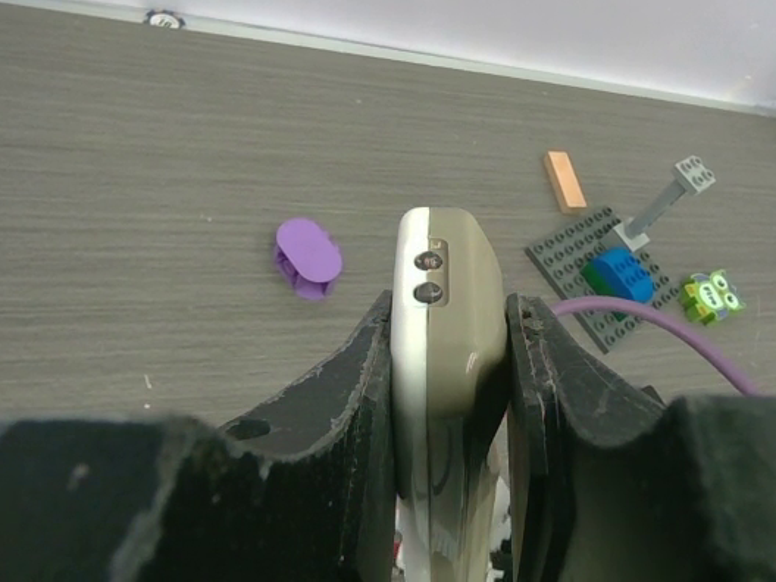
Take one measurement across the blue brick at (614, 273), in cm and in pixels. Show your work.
Actual size ~ 5.8 cm
Edge pixels: (599, 255), (639, 302)
Size in pixels = sqrt((639 - 599)**2 + (302 - 255)**2) = 62 px
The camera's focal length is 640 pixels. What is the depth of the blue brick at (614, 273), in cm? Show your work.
Depth = focal length * actual size / size in pixels = 640 * 5.8 / 62 = 59.9 cm
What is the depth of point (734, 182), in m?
0.83
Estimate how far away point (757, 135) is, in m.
0.92
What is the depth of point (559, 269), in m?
0.63
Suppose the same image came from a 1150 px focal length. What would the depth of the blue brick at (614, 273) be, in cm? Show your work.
Depth = focal length * actual size / size in pixels = 1150 * 5.8 / 62 = 107.6 cm
